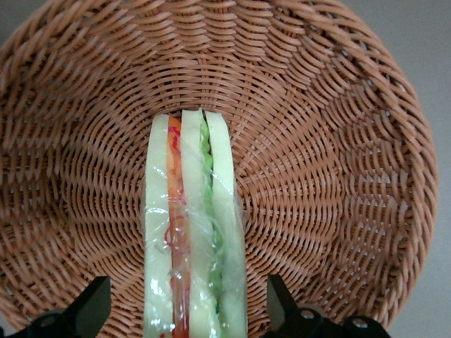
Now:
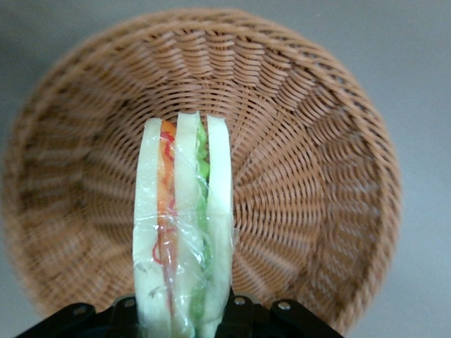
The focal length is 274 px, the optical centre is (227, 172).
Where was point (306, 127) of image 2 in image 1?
[320, 108]
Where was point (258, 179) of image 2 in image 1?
[265, 170]
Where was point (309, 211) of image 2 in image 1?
[324, 206]
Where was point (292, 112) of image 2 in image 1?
[303, 91]
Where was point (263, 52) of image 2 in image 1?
[270, 14]
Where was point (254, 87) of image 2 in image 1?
[259, 62]
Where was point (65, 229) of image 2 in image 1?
[45, 229]
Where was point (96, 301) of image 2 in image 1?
hidden
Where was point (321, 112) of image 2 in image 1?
[340, 89]
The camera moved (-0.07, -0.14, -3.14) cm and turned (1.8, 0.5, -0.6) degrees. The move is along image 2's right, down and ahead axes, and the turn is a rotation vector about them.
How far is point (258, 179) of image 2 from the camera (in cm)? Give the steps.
In image 1: (265, 170)
Lens distortion: small
With the camera's turn undone = (265, 170) rotated by (-1.8, -0.5, 0.6) degrees = (263, 179)
Parallax in x = 263 - 258 = 5 px, too small to triangulate
Estimated depth ≈ 23.5 cm
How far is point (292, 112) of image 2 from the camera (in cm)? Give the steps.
In image 1: (303, 91)
Lens distortion: small
With the camera's turn undone = (303, 91) rotated by (-1.8, -0.5, 0.6) degrees = (301, 101)
Parallax in y = 101 - 112 = -11 px
Pixels from centre = 101 - 172 = -71 px
Depth = (focal length × move down - pixels from centre × move ahead) / parallax = (274 × (-0.14) - (-71) × (-3.14)) / (-11) = (-38.36 - 222.94) / (-11) = -261.3 / (-11) = 23.8 cm
